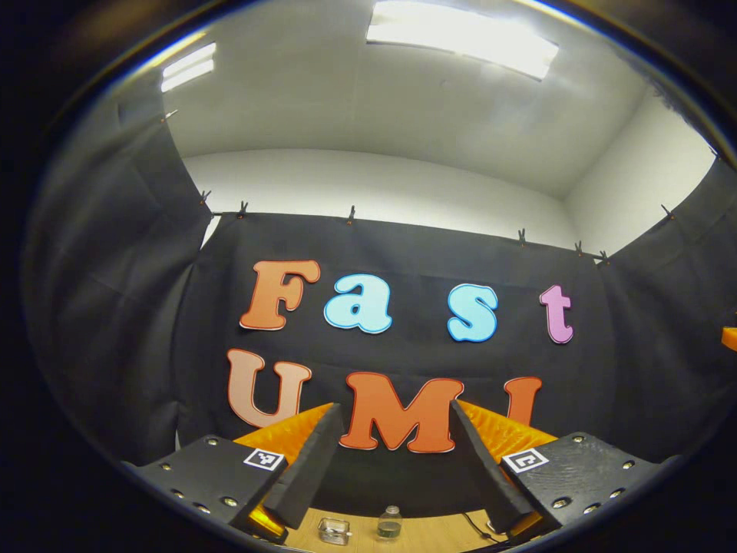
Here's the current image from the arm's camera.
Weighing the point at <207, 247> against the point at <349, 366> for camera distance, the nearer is the point at <349, 366>.
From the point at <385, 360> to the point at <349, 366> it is 96 mm.
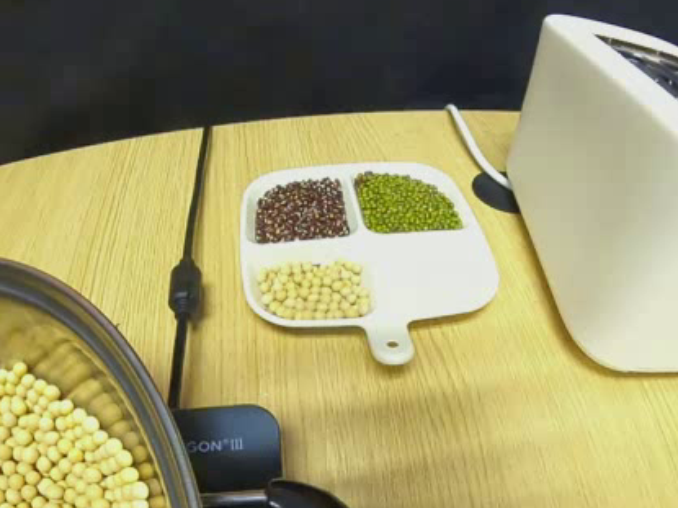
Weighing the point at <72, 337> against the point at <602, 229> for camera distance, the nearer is the point at <72, 337>.
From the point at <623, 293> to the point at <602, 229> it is 39 mm.
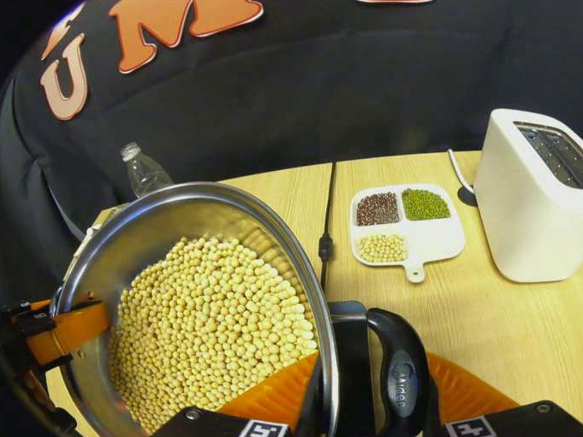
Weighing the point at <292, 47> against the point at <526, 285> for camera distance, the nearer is the point at <526, 285>.
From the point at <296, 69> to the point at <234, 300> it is 454 mm.
